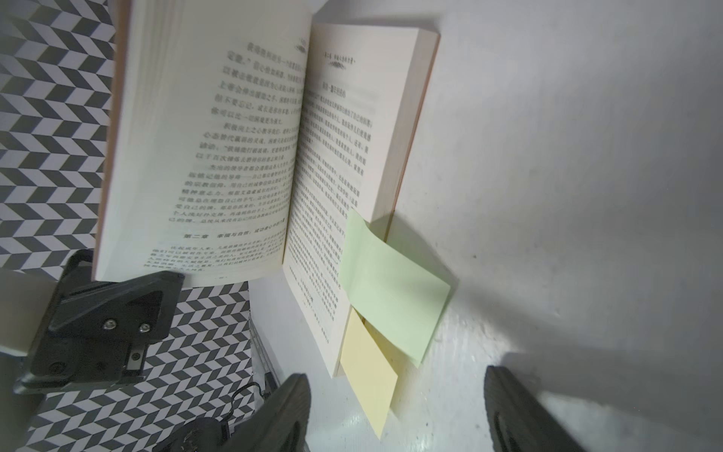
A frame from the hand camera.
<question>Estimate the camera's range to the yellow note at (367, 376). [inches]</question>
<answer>6.3 inches or so.</answer>
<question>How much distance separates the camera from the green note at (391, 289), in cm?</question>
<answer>Around 13.4 centimeters.</answer>
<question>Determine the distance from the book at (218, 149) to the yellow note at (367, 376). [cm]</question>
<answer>It comes to 16.0 centimeters.</answer>
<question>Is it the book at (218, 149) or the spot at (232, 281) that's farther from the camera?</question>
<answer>The spot at (232, 281) sits farther back.</answer>
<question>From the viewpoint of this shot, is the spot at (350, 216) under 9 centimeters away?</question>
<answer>no</answer>
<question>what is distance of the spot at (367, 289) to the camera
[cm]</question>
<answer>It's about 14.9 centimeters away.</answer>
